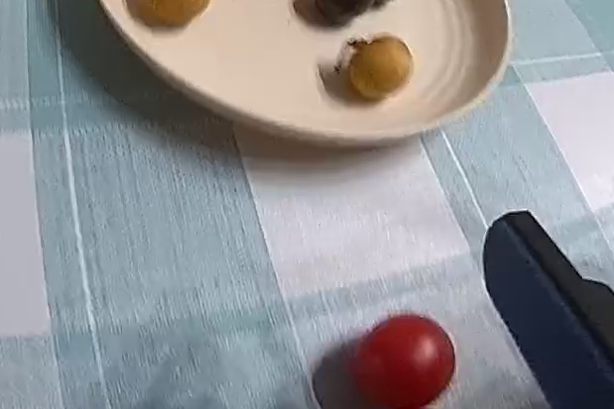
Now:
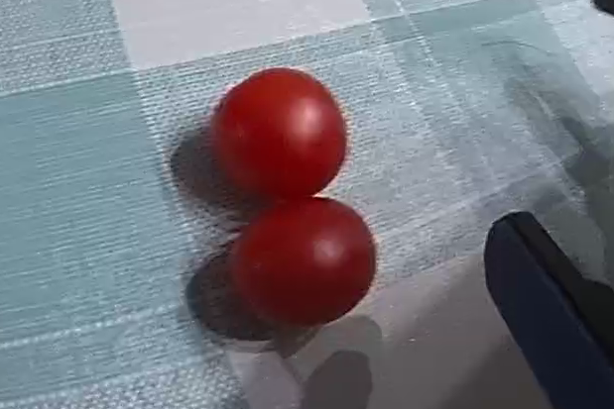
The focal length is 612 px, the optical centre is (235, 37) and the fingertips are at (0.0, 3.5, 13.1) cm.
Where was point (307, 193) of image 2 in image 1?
[420, 406]
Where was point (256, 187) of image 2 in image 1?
[383, 402]
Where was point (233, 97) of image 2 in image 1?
[370, 335]
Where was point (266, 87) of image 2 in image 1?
[396, 328]
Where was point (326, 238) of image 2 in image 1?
out of view
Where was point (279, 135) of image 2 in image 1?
[404, 364]
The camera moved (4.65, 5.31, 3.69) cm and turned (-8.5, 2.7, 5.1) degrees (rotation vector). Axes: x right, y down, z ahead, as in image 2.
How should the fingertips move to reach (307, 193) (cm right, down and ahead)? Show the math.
Match in image 1: (420, 406)
Lens distortion: too large to triangulate
Depth ≈ 15.2 cm
Right of the camera = (x − centre x) × depth ÷ focal length = (307 − 235) × 15.2 ÷ 612 = 1.8 cm
Down from the camera = (y − centre y) × depth ÷ focal length = (193 − 37) × 15.2 ÷ 612 = 3.9 cm
Offset = (right, down, depth) − fingertips = (1.8, 3.9, 15.2) − (0.0, 3.5, 13.1) = (1.8, 0.4, 2.1) cm
Is that point where the fingertips would close? no
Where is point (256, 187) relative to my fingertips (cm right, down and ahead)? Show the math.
Match in image 1: (383, 402)
Lens distortion: too large to triangulate
Depth ≈ 15.4 cm
Right of the camera = (x − centre x) × depth ÷ focal length = (256 − 235) × 15.4 ÷ 612 = 0.5 cm
Down from the camera = (y − centre y) × depth ÷ focal length = (187 − 37) × 15.4 ÷ 612 = 3.8 cm
Offset = (right, down, depth) − fingertips = (0.5, 3.8, 15.4) − (0.0, 3.5, 13.1) = (0.5, 0.3, 2.3) cm
Is that point where the fingertips would close? no
